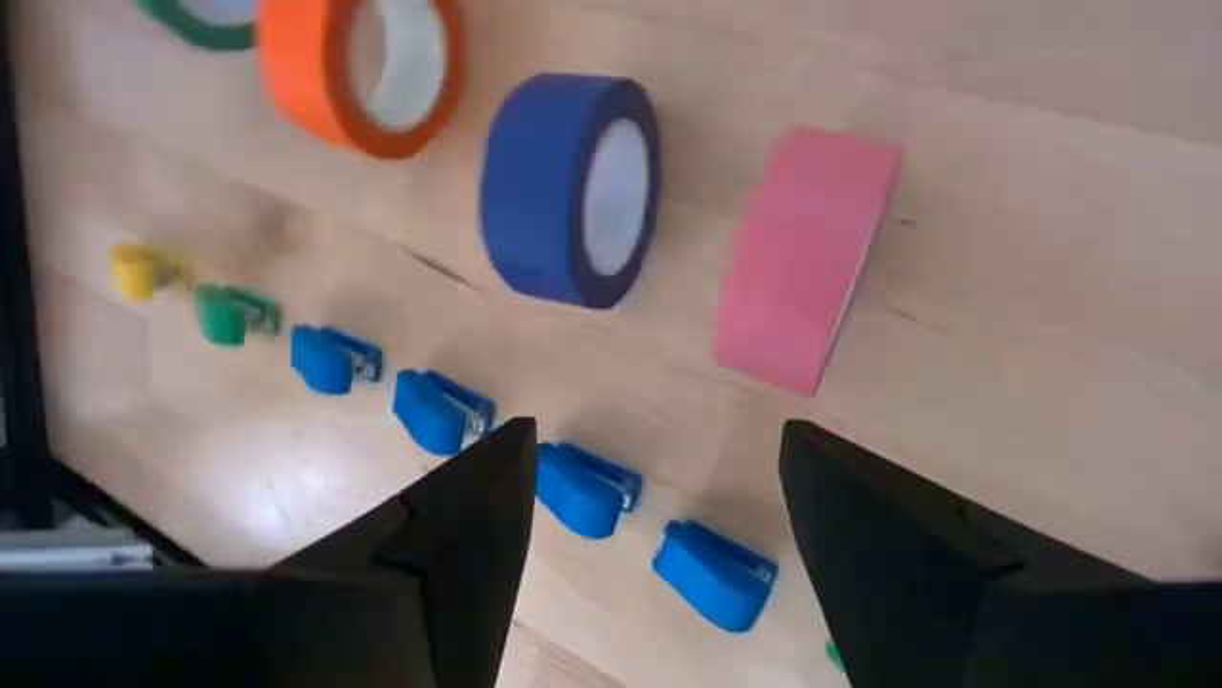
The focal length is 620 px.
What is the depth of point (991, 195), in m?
0.157
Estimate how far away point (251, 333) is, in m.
0.292
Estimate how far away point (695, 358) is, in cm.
20.1
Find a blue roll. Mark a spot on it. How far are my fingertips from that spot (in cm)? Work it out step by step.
Where the fingertips would meet: at (667, 450), depth ≈ 10.9 cm
Blue roll: at (573, 161), depth ≈ 14.0 cm
Forward = object depth - fingertip depth = 14.0 - 10.9 = 3.1 cm
Right of the fingertips ≈ -1.8 cm
Down from the fingertips ≈ -6.0 cm
Distance = √(forward² + right² + down²) = √(3.1² + (-1.8)² + (-6.0)²) = 7.0 cm
